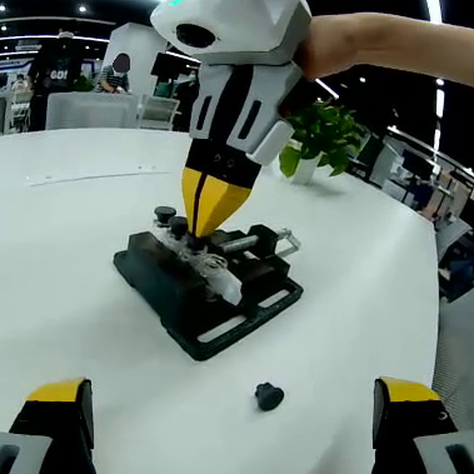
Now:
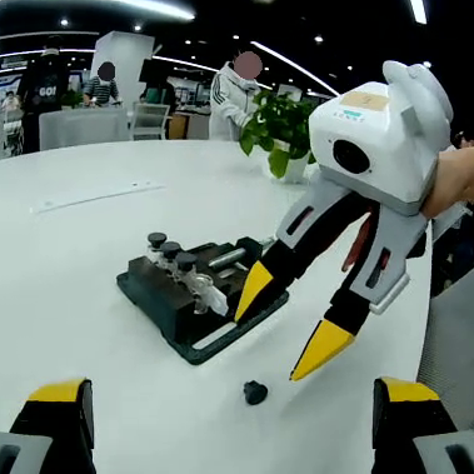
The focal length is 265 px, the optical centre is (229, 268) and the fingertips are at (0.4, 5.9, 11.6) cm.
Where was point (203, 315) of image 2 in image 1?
[211, 303]
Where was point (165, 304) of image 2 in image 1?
[169, 287]
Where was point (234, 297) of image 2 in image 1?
[248, 285]
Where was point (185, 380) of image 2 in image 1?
[190, 376]
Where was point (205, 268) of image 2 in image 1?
[217, 249]
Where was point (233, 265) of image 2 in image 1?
[242, 254]
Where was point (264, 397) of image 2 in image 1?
[279, 402]
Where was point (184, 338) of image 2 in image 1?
[188, 328]
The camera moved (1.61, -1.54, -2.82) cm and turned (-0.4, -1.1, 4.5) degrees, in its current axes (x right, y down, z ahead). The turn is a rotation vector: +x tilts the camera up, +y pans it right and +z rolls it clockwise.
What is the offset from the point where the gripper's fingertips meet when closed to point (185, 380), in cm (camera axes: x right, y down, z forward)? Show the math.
In image 1: (190, 376)
Lens distortion: small
Without the rotation = (190, 376) rotated by (0.4, 1.1, -4.5) degrees = (204, 376)
Shift in x = 204 - 185 = 19 px
Pixels from centre = 204 - 229 = -25 px
Depth = (focal length · move right - pixels from centre · move ahead) / shift = (265 · 1.61 - (-25) · (-2.82)) / 19 = (426.65 - 70.5) / 19 = 356.15 / 19 = 18.7 cm
Right of the camera ≈ -3.3 cm
Down from the camera ≈ 8.5 cm
Offset = (right, down, depth) - fingertips = (-3.3, 8.5, 18.7) - (0.4, 5.9, 11.6) = (-3.7, 2.6, 7.1) cm
Would the fingertips close on that exact spot? no
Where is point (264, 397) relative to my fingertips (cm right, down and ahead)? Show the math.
In image 1: (279, 402)
Lens distortion: too large to triangulate
Depth by eye ≈ 18.6 cm
Right of the camera ≈ 2.7 cm
Down from the camera ≈ 9.9 cm
Offset = (right, down, depth) - fingertips = (2.7, 9.9, 18.6) - (0.4, 5.9, 11.6) = (2.3, 4.0, 7.0) cm
Would the fingertips close on that exact spot? no
